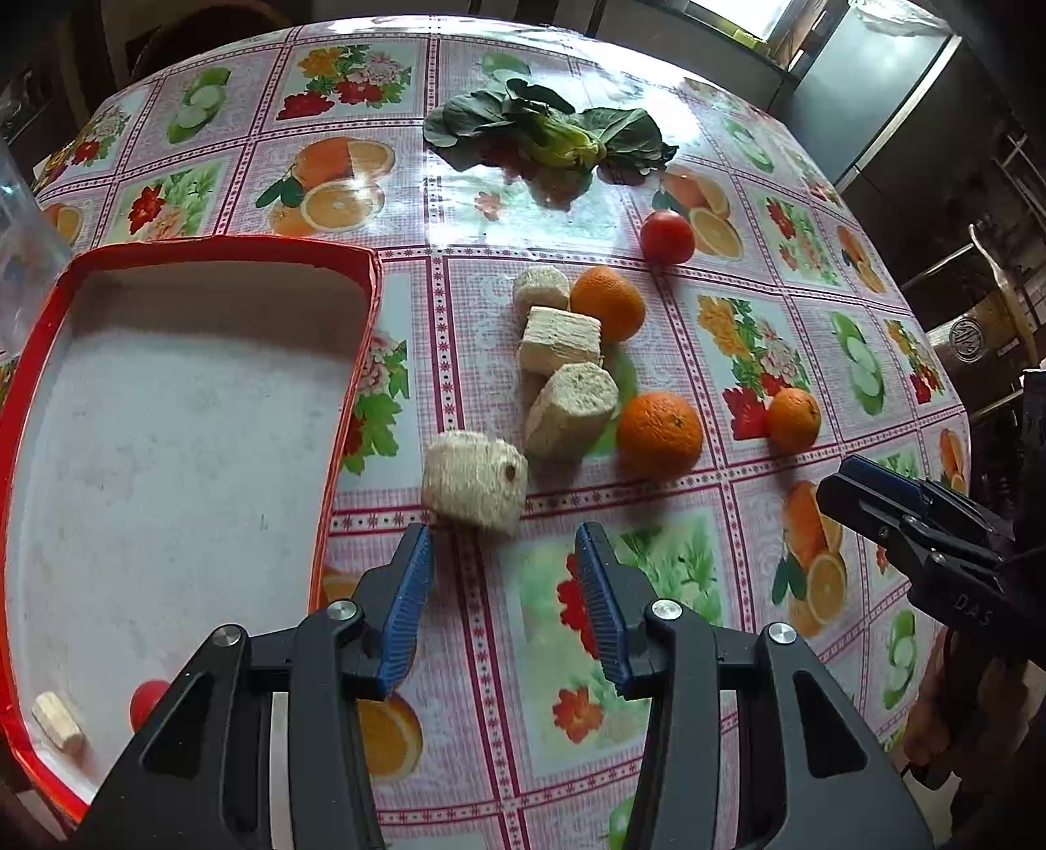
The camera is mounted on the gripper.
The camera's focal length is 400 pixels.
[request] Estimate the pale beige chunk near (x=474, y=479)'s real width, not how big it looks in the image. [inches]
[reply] Roughly 1.3 in
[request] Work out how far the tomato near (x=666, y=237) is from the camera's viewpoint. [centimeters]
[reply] Roughly 19.1 cm
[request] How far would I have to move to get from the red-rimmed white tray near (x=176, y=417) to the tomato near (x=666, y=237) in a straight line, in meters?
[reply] Roughly 0.257 m
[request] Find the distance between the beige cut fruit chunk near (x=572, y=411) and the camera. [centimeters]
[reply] Roughly 12.8 cm
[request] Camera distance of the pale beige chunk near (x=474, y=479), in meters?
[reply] Roughly 0.117 m
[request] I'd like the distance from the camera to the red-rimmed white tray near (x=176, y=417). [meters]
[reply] Roughly 0.128 m
